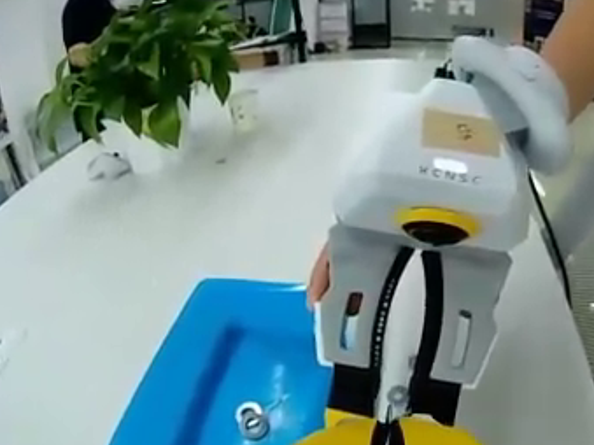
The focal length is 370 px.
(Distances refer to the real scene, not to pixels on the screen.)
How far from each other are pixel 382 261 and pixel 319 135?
0.565m

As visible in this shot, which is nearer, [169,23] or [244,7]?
[169,23]

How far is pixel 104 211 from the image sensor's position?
0.575 m

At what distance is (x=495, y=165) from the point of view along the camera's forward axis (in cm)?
10.0

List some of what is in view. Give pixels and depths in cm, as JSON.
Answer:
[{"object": "container", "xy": [193, 398], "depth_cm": 24.3}, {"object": "potted plant", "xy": [149, 58], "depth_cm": 47.9}]

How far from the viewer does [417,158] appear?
105mm

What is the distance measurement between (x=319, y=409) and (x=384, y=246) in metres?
0.136

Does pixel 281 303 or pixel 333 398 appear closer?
pixel 333 398

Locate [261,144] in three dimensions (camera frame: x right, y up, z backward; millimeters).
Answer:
(-71, 149, -700)

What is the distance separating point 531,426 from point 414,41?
6.228m

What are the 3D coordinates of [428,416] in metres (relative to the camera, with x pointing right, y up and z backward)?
(0.055, -0.086, -0.140)

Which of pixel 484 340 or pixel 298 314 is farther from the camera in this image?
pixel 298 314

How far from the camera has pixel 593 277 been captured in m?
0.271

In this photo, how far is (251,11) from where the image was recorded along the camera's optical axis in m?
5.504

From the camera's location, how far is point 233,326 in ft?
0.983

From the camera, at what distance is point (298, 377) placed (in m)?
0.253

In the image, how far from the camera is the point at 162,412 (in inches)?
8.42

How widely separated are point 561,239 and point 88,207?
73.1 centimetres
